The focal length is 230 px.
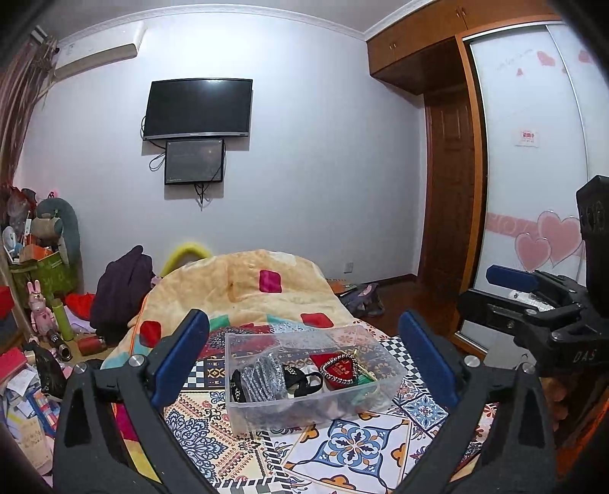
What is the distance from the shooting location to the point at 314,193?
5.713ft

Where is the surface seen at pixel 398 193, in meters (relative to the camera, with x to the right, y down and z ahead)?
(0.888, -0.496, 2.058)

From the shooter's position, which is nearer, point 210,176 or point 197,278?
point 197,278

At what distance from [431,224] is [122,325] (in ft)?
8.006

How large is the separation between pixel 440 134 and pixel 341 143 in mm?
1058

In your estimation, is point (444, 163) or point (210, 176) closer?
point (210, 176)

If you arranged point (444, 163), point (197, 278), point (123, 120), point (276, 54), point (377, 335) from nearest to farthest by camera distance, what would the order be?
point (377, 335) → point (197, 278) → point (123, 120) → point (276, 54) → point (444, 163)

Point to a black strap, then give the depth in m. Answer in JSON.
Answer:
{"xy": [305, 378], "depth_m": 0.274}

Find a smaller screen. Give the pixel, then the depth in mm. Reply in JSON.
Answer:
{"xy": [194, 162], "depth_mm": 1294}

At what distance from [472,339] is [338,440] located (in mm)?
1348

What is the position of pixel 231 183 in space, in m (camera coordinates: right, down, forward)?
(-0.494, -0.421, 1.493)

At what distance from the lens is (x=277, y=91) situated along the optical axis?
144.0 cm

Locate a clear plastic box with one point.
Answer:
(316, 403)

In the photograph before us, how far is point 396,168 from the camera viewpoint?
199.1 cm

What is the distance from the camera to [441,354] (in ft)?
0.244

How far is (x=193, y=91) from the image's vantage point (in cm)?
116.1

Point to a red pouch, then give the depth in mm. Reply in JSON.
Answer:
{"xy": [339, 371], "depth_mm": 302}

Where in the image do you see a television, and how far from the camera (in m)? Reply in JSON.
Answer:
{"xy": [198, 108], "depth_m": 1.210}

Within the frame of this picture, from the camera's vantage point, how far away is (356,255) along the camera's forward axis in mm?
2022

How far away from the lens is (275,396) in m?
0.255

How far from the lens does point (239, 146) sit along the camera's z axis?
144.8 centimetres

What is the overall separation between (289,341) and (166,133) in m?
1.450

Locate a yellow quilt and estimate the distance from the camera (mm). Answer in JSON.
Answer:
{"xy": [244, 289], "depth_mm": 785}
